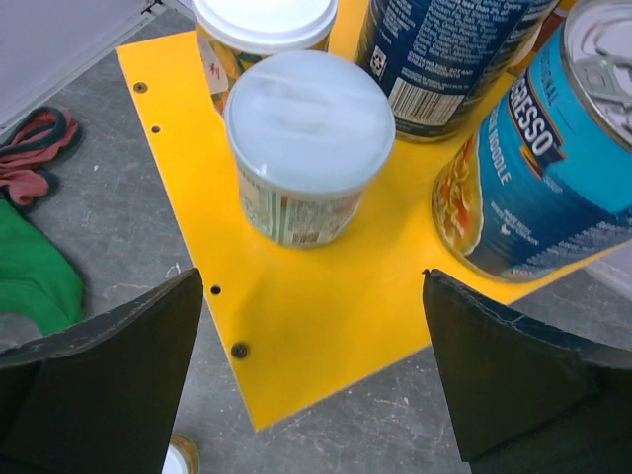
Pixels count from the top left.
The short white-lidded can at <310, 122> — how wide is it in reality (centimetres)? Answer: Approx. 6.4 centimetres.
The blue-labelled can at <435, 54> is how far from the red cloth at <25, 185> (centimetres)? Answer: Approx. 57.1 centimetres.
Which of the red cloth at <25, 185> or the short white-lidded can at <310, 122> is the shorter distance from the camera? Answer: The short white-lidded can.
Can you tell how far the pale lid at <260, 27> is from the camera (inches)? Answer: Approx. 6.3 inches.
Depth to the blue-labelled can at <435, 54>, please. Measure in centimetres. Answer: Approx. 17.7 centimetres.
